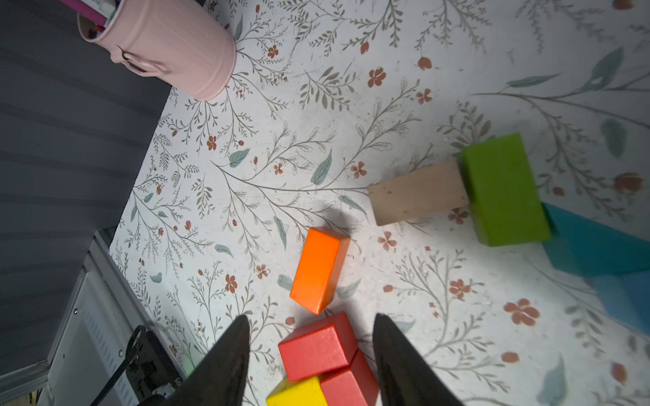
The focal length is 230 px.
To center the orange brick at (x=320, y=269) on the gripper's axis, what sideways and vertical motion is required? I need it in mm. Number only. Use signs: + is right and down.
(+3, +40)
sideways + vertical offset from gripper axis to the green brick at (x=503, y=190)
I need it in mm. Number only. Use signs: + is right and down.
(+111, -32)
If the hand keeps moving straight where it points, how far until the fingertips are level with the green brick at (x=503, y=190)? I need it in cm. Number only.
6.2
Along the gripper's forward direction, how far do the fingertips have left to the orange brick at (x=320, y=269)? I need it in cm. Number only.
7.7
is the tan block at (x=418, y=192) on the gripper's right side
Yes
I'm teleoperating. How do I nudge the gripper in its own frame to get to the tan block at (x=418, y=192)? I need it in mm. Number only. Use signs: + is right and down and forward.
(+70, -22, +79)
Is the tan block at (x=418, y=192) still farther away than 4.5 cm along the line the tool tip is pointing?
Yes
